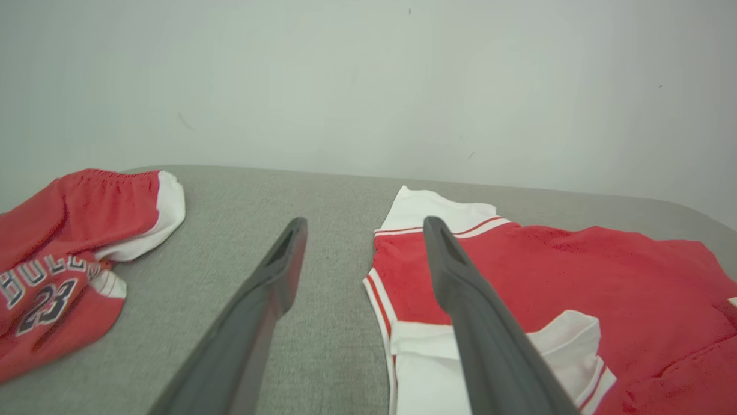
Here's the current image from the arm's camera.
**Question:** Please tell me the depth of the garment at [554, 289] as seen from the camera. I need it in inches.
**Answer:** 9.9

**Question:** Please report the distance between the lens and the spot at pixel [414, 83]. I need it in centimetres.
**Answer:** 52.9

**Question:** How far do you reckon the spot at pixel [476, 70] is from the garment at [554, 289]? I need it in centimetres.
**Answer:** 42.5

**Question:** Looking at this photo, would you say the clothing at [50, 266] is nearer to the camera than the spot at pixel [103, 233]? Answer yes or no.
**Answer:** yes

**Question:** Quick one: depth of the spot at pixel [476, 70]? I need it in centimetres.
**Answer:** 52.9

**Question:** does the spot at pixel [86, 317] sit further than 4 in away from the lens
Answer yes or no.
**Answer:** yes

